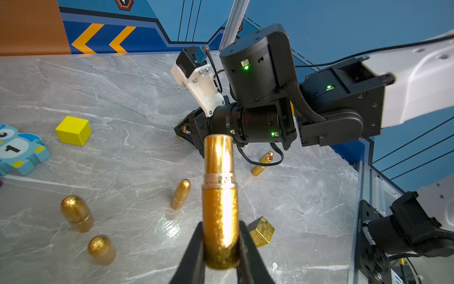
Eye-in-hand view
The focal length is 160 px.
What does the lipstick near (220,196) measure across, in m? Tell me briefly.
The span of the lipstick near (220,196) from edge to edge is 0.017 m.
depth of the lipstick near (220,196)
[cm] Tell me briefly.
The lipstick near (220,196) has a depth from the camera of 7.3 cm.
